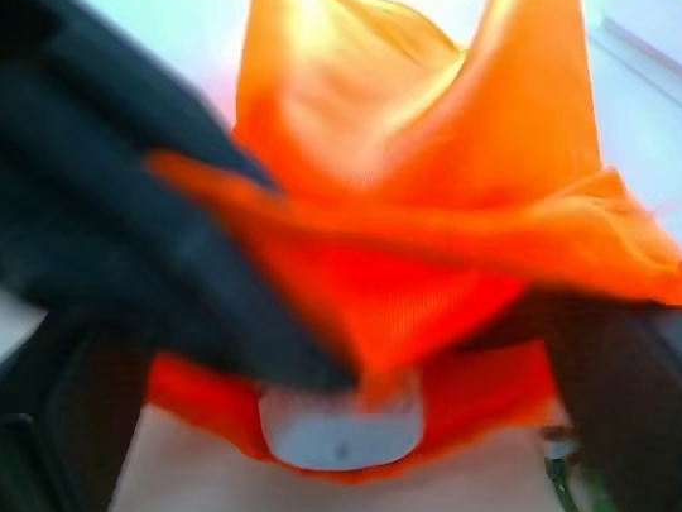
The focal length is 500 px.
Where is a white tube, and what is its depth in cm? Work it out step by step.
Position in the image: (339, 429)
Edges: (263, 434), (424, 419)
Size in pixels = √((424 − 263)² + (434 − 419)²) = 162 px
Real size ≈ 2.9 cm
Distance = focal length × real size ÷ size in pixels = 500 × 2.9 ÷ 162 = 9.0 cm
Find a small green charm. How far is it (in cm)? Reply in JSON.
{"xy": [558, 475], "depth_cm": 11.0}
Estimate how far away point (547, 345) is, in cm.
7.9
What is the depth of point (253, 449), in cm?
9.8
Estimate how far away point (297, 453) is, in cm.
9.1
